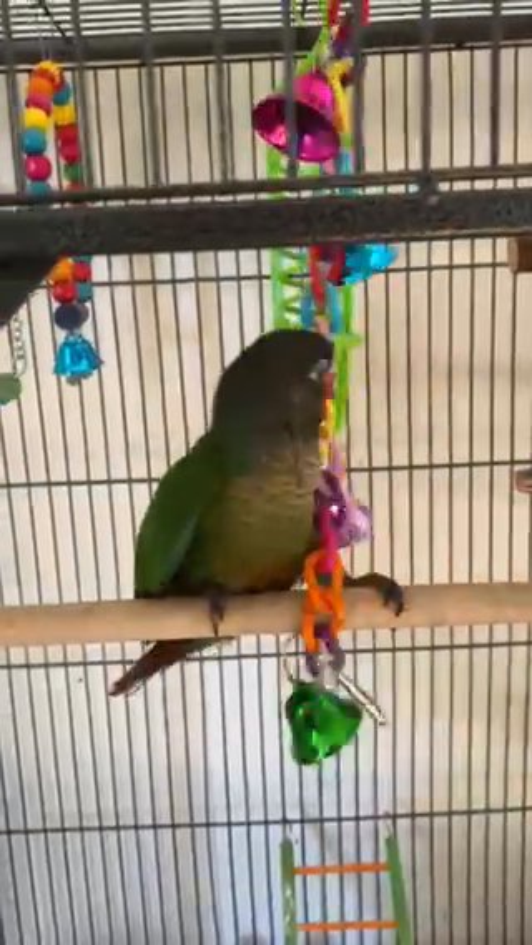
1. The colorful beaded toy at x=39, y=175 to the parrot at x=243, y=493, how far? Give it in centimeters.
around 19.1 centimeters
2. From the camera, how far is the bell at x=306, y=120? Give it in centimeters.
around 77.4 centimeters
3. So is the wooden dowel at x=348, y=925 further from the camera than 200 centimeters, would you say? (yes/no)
no
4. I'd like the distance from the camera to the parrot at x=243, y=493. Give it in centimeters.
around 85.0 centimeters
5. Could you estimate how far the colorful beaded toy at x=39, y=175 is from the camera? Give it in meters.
around 0.860 meters
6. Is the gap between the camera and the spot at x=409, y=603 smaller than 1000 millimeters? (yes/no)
yes
